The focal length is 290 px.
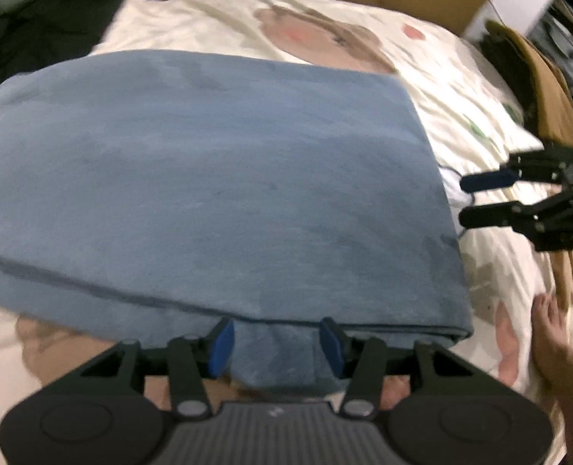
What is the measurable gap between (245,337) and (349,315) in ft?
0.185

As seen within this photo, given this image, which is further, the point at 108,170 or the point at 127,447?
the point at 108,170

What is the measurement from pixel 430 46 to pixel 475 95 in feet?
0.369

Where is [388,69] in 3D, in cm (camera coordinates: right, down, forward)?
(11.8, -18.9, 26.9)

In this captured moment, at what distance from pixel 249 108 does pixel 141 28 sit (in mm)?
222

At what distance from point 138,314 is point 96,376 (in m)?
0.069

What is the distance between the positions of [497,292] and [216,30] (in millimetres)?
390

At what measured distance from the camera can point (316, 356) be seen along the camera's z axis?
0.446 ft

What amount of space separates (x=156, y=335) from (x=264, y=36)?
0.297 metres

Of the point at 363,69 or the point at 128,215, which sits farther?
the point at 363,69

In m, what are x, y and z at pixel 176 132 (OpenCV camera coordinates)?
(-0.070, -0.065, 0.163)

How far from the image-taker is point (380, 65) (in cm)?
26.8

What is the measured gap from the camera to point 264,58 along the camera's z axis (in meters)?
0.235

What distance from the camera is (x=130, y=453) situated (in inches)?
1.38

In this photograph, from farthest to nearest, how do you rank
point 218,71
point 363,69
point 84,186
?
point 363,69 > point 218,71 > point 84,186

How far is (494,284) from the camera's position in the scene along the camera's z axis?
0.648 feet

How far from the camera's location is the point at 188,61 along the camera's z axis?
0.187m

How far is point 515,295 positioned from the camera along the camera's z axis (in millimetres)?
196

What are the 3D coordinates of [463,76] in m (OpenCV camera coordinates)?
(0.266, -0.238, 0.311)

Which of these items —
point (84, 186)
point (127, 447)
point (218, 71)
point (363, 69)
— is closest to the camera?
point (127, 447)

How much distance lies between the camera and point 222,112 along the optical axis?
177mm

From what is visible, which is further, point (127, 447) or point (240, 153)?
point (240, 153)

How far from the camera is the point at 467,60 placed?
1.125 ft
